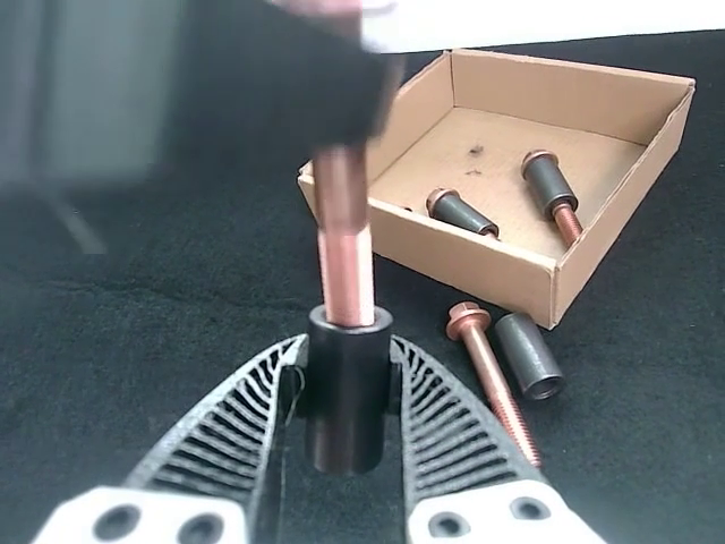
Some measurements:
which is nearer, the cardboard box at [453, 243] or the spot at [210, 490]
the spot at [210, 490]

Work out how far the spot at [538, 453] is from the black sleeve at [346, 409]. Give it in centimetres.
11.4 cm

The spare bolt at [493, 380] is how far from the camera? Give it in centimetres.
20.8 cm

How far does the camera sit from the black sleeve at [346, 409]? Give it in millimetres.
116 mm

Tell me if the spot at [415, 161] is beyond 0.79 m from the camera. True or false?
false

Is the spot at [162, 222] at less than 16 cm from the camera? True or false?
false

